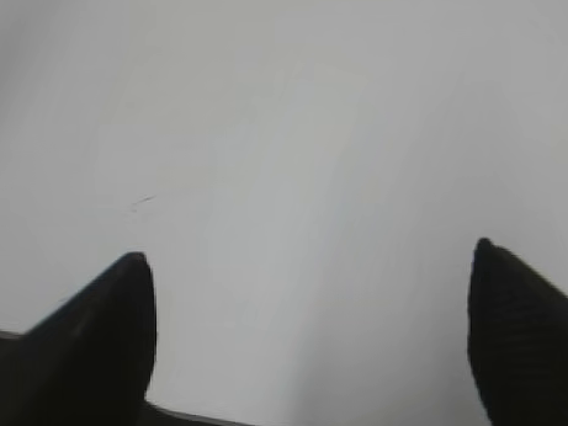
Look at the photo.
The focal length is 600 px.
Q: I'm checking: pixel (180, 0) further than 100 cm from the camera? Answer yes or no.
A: No
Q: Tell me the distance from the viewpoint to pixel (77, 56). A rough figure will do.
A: 47 cm
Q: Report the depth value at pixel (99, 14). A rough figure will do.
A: 49 cm
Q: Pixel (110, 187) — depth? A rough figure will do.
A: 41 cm
